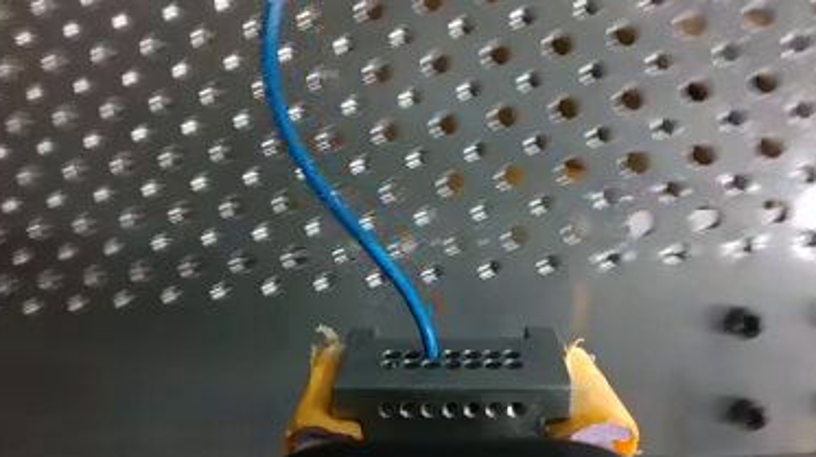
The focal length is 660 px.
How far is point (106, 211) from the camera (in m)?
0.246
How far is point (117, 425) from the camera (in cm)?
25.7
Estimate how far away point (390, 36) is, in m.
0.220
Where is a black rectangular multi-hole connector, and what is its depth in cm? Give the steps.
Pixel: (486, 392)
Opposite edges: (335, 383), (569, 383)
Apparent size = 569 - 335 = 234 px
Physical size ≈ 4.0 cm
Depth = focal length · physical size / apparent size = 660 · 4.0 / 234 = 11.3 cm
